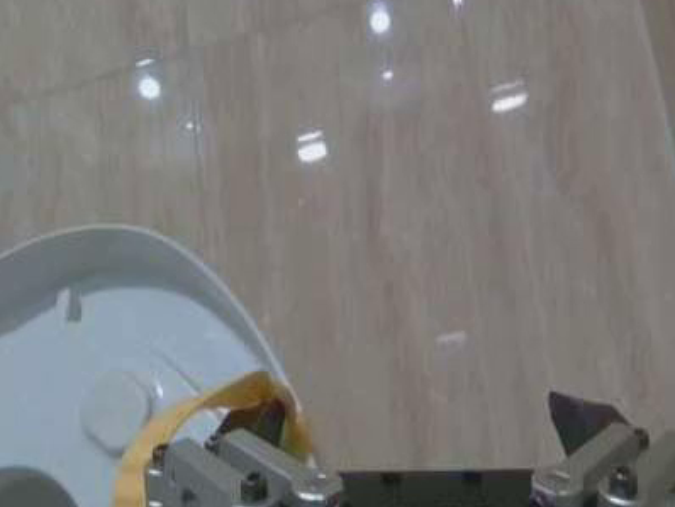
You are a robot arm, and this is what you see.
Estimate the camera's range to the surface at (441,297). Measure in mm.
544
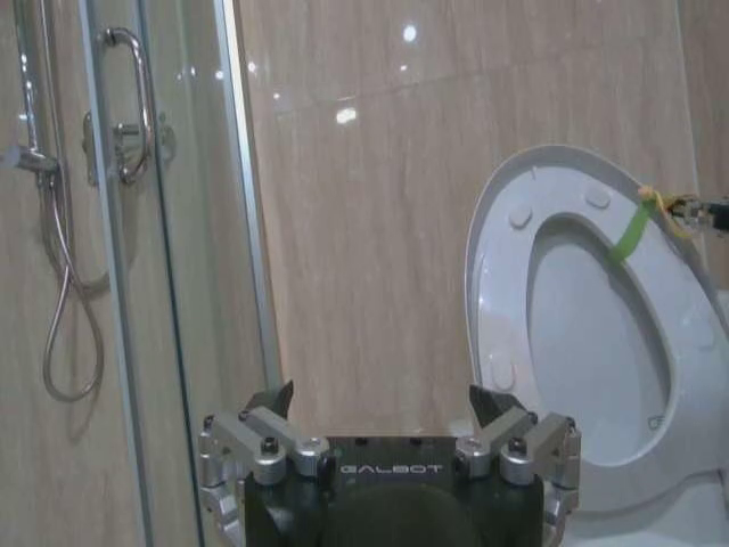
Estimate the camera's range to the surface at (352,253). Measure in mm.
918
